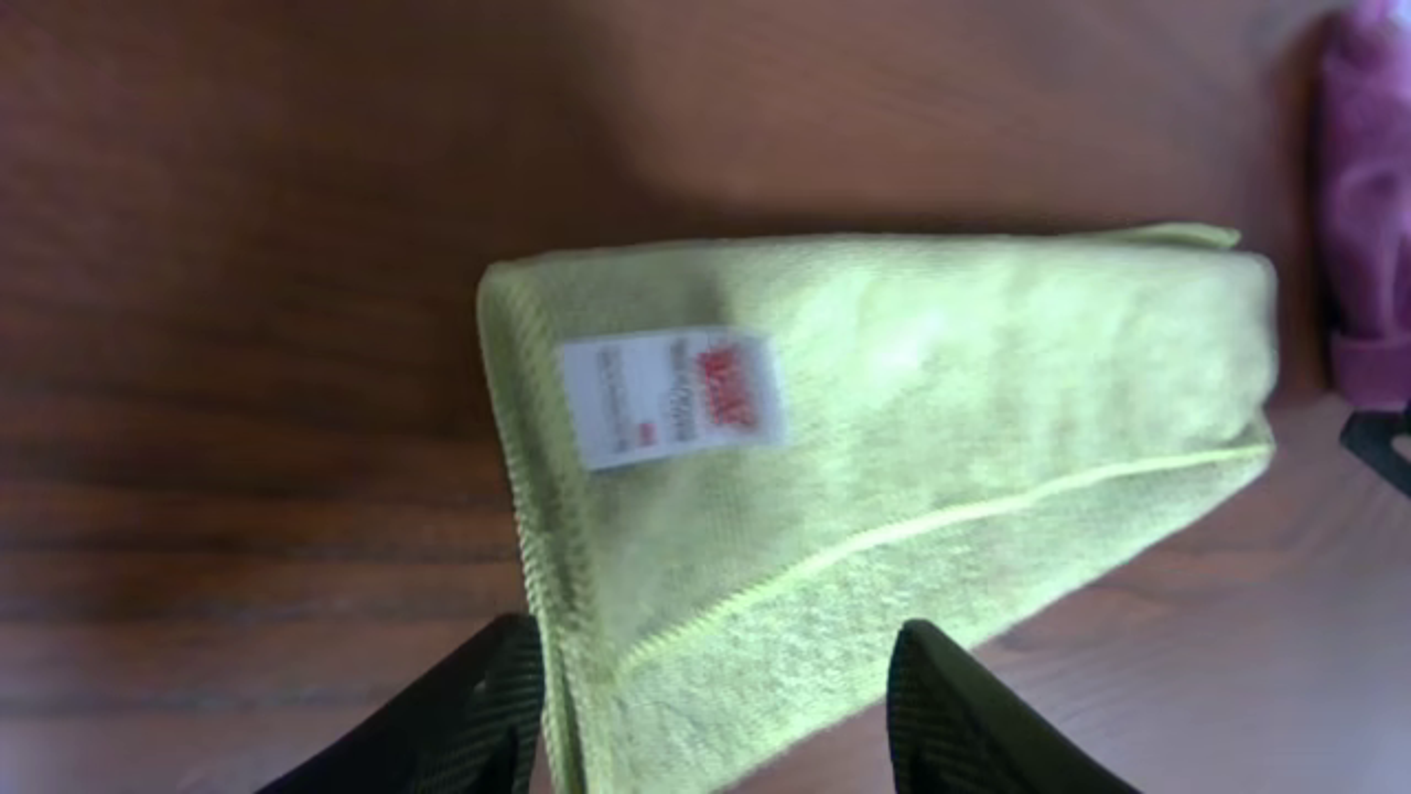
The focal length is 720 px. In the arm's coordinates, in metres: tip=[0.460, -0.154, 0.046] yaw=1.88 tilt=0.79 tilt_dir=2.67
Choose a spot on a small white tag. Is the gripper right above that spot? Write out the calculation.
Small white tag: pixel (673, 389)
Going straight down, the gripper lands at: (592, 605)
Gap right in the image ≈ 0.012 m
Gap up in the image ≈ 0.037 m
Image right, in the arm's axes = (cos(yaw), sin(yaw)) = (cos(1.88), sin(1.88)) = (-0.304, 0.953)
Image up, in the arm's axes = (-sin(yaw), cos(yaw)) = (-0.953, -0.304)
Move = gap right * image right + gap up * image up = 0.012 * (-0.304, 0.953) + 0.037 * (-0.953, -0.304) = (-0.039, 0.000) m
New position = tip + move = (0.460, -0.154) + (-0.039, 0.000) = (0.421, -0.154) m
Length of the move = sqrt((-0.039)^2 + 0.000^2) = 0.039 m
Lined up (within 0.02 m)? 0.039 >= 0.02, so no
